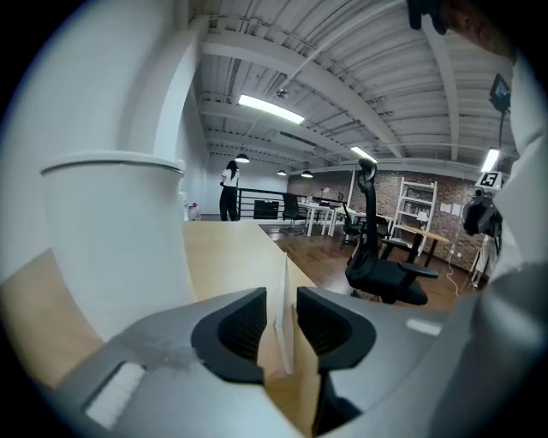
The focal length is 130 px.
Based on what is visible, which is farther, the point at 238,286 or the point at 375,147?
the point at 375,147

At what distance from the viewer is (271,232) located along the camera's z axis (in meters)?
3.031

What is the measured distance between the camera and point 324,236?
312.1 cm

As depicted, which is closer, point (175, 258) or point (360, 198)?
point (175, 258)

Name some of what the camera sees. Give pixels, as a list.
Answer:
- white card (283, 291)
- person (229, 190)
- small wooden holder (302, 389)

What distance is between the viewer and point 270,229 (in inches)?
127.55

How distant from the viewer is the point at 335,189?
453.9cm

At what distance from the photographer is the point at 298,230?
337.7 cm

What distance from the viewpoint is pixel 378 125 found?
1789 mm

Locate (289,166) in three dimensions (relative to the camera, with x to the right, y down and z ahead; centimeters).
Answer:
(52.2, -210.3, 486.5)

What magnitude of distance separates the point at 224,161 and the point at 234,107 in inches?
97.40

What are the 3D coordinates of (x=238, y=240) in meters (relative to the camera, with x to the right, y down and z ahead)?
(-0.147, 0.082, 0.483)

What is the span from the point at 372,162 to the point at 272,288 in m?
0.854

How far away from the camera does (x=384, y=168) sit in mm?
3256

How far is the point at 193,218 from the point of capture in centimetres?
243.9

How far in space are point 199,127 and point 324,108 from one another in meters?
3.045

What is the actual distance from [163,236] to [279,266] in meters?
0.313

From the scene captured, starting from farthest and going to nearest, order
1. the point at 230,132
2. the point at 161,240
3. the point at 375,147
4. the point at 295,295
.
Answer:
the point at 230,132, the point at 375,147, the point at 295,295, the point at 161,240
